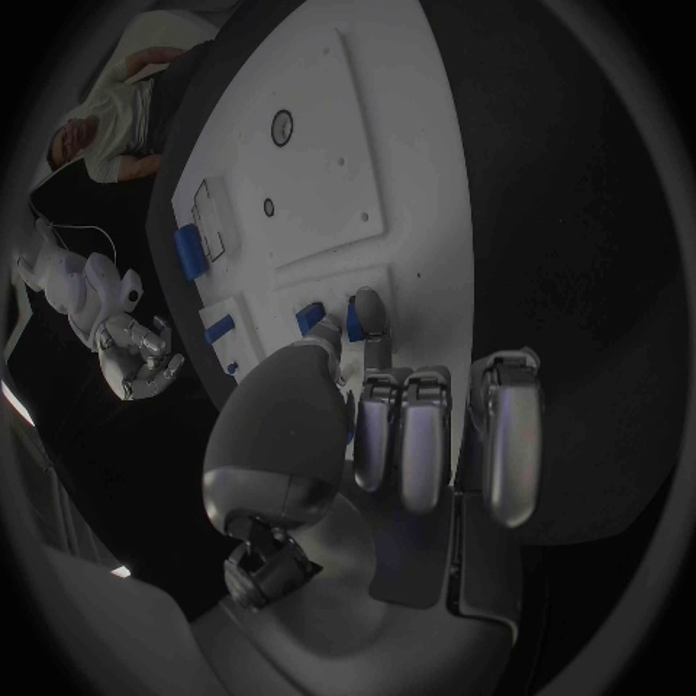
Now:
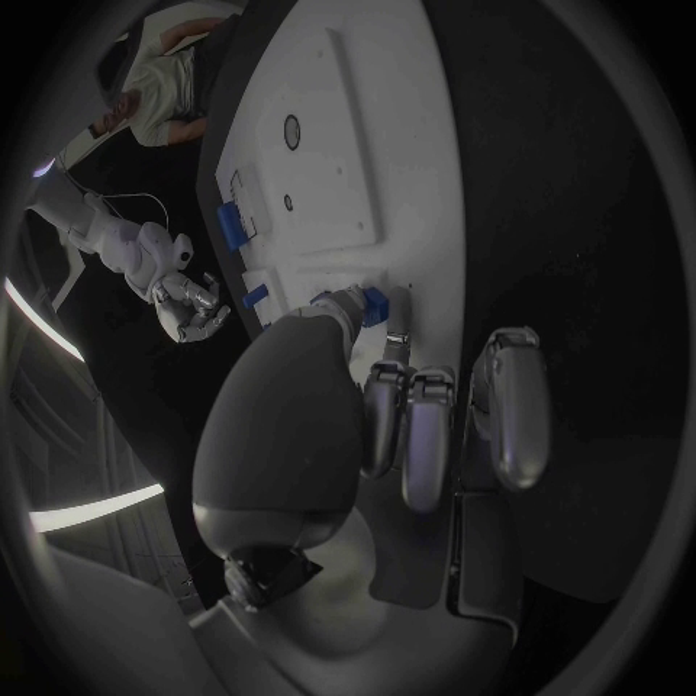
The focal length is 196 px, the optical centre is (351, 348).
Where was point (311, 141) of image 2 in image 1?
[306, 134]
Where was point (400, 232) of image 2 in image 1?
[407, 222]
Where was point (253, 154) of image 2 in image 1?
[222, 164]
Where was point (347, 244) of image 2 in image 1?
[346, 240]
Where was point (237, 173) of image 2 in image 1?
[204, 183]
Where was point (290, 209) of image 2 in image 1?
[271, 215]
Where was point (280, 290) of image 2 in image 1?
[249, 320]
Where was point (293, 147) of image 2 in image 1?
[282, 143]
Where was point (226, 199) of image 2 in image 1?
[184, 223]
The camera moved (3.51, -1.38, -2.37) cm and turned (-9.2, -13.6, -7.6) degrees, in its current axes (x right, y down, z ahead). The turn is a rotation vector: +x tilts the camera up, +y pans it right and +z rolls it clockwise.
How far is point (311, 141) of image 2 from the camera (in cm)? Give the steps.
In image 1: (306, 134)
Lens distortion: too large to triangulate
Estimated depth ≈ 10.3 cm
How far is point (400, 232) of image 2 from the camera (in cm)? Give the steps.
In image 1: (407, 222)
Lens distortion: too large to triangulate
Estimated depth ≈ 10.5 cm
